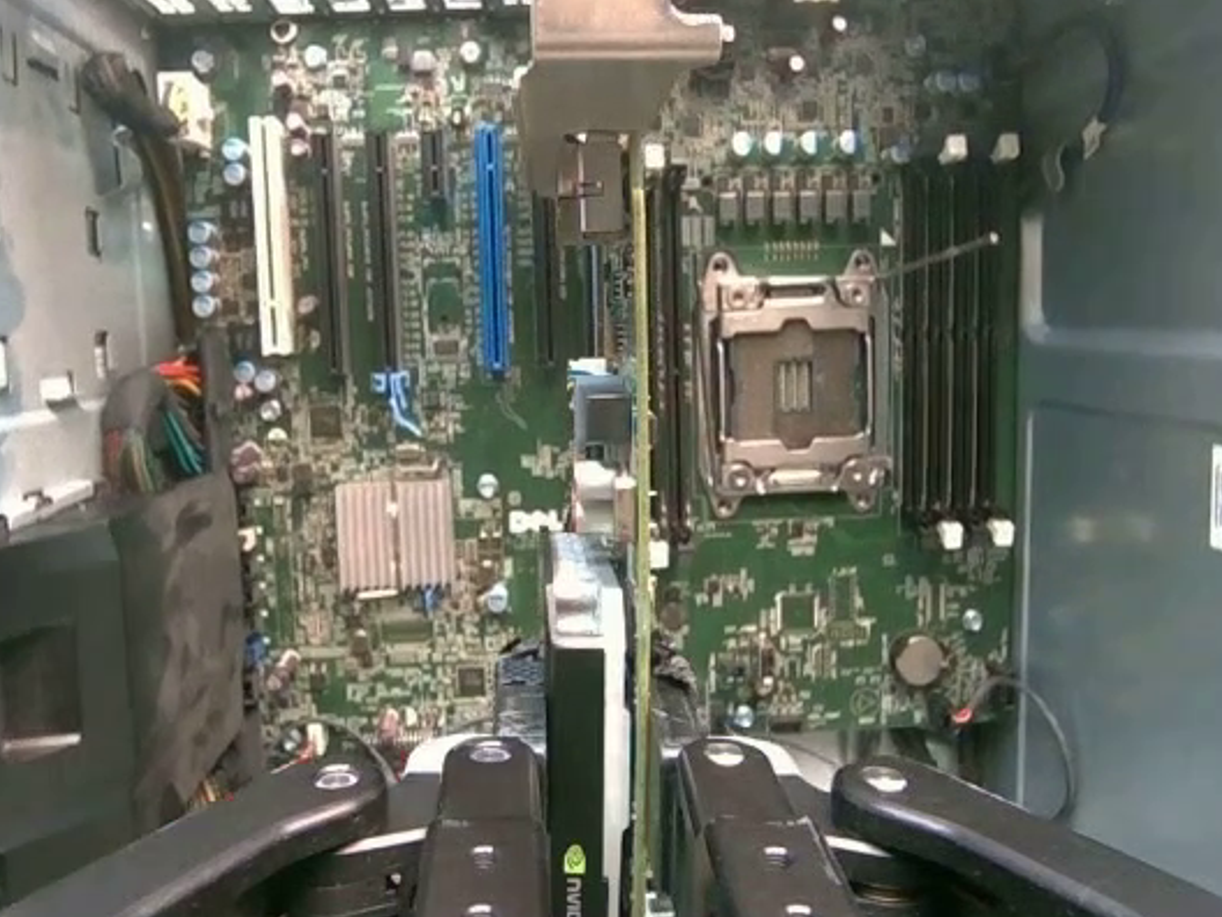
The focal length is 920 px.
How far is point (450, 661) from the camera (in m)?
0.363
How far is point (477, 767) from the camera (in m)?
0.103
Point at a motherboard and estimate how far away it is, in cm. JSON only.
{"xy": [406, 311], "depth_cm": 35.0}
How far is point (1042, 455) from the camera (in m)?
0.348
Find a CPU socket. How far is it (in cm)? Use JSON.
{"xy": [788, 360], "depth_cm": 35.5}
